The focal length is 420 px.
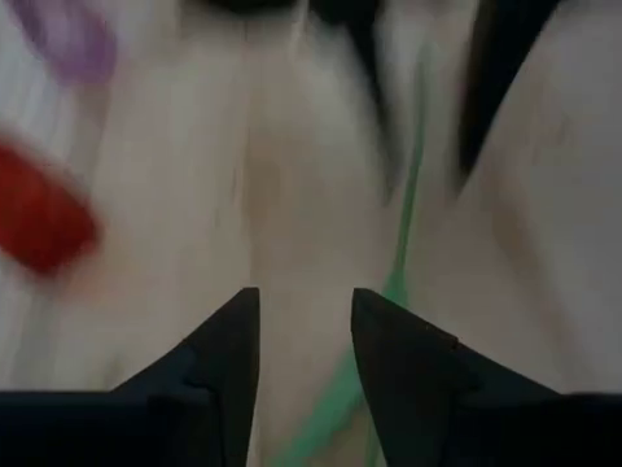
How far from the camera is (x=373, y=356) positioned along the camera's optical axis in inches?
3.51

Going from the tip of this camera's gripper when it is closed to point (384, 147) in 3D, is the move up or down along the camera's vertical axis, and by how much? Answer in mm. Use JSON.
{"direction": "up", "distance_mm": 59}

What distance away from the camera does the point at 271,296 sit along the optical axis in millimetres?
217

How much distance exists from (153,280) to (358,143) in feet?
0.48

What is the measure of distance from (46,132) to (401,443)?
350mm

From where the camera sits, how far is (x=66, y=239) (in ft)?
0.80

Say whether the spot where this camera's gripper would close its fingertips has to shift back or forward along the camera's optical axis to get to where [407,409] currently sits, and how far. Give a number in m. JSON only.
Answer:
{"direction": "back", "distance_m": 0.035}

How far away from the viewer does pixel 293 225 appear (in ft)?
0.78

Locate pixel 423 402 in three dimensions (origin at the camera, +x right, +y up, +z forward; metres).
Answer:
(0.018, -0.027, 0.069)

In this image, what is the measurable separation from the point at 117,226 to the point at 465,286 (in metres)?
0.20

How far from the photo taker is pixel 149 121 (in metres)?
0.30

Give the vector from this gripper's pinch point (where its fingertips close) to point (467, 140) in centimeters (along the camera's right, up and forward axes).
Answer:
(6.5, 5.9, 7.2)

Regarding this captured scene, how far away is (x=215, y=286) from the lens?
0.739 feet

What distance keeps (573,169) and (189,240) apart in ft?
0.69

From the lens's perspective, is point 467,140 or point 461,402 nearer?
point 461,402

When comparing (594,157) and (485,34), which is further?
(594,157)

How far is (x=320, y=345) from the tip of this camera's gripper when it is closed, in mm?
97

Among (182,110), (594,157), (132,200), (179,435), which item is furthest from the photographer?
(182,110)

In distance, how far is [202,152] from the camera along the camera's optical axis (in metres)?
0.28

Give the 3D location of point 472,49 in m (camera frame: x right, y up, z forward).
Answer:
(0.062, 0.071, 0.168)

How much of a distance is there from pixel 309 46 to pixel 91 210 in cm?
19.4

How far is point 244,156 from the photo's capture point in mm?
268

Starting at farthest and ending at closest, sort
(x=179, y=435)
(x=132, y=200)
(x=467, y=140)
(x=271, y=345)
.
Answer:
(x=132, y=200), (x=271, y=345), (x=467, y=140), (x=179, y=435)

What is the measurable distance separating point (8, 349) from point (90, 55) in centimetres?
24.7

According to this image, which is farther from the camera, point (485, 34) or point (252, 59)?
point (252, 59)

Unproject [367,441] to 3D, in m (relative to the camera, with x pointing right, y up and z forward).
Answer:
(0.023, -0.088, 0.178)

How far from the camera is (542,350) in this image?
0.610 feet
